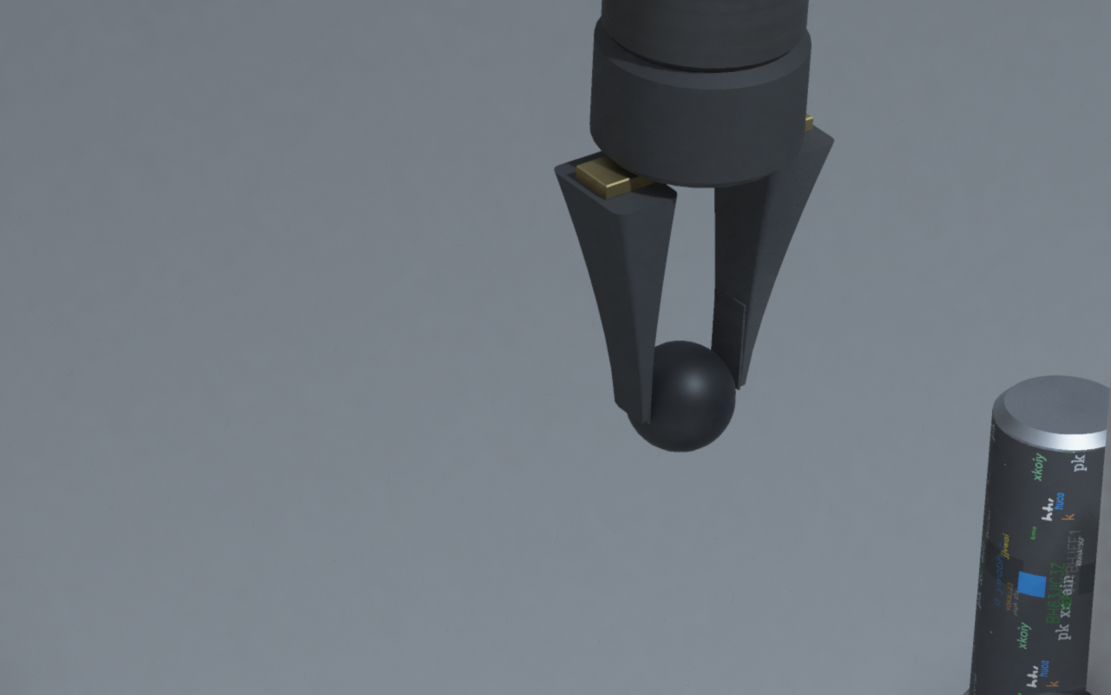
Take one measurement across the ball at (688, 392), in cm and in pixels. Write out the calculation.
True span ≈ 4.2 cm
Edge pixels: (665, 449), (707, 347)
Apparent span = √((707 - 665)² + (449 - 347)²) = 110 px
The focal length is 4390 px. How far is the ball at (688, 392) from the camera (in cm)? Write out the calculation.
Distance from the camera = focal length × true span / apparent span = 4390 × 4.2 / 110 = 167.6 cm
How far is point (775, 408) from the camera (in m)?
3.723
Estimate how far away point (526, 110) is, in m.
4.223
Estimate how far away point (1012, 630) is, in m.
1.648
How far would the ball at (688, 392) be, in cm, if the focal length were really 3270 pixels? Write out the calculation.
Distance from the camera = focal length × true span / apparent span = 3270 × 4.2 / 110 = 124.9 cm
